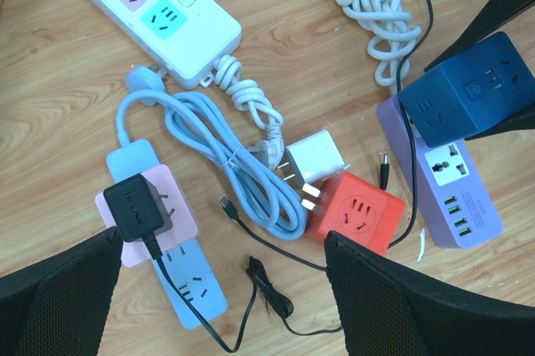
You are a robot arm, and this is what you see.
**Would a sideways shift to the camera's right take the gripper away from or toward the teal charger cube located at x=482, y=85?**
toward

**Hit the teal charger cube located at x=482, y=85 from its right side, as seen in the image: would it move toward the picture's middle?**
yes

